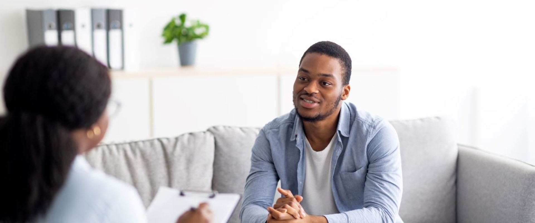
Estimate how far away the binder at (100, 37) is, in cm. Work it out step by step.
Edges: (98, 8), (99, 60)
Actual size ~ 28.5 cm
Apparent size = sqrt((99 - 98)**2 + (60 - 8)**2) = 52 px
Focal length ~ 570 px
Depth = focal length * actual size / apparent size = 570 * 28.5 / 52 = 312.4 cm
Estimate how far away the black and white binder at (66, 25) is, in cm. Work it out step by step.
Edges: (65, 9), (67, 45)
Actual size ~ 19.1 cm
Apparent size = sqrt((67 - 65)**2 + (45 - 9)**2) = 36 px
Depth = focal length * actual size / apparent size = 570 * 19.1 / 36 = 302.4 cm
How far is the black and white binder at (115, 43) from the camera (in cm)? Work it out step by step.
Edges: (114, 9), (116, 69)
Actual size ~ 33.3 cm
Apparent size = sqrt((116 - 114)**2 + (69 - 9)**2) = 60 px
Depth = focal length * actual size / apparent size = 570 * 33.3 / 60 = 316.4 cm
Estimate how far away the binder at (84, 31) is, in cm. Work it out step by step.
Edges: (82, 7), (84, 50)
Actual size ~ 23.3 cm
Apparent size = sqrt((84 - 82)**2 + (50 - 7)**2) = 43 px
Depth = focal length * actual size / apparent size = 570 * 23.3 / 43 = 308.9 cm
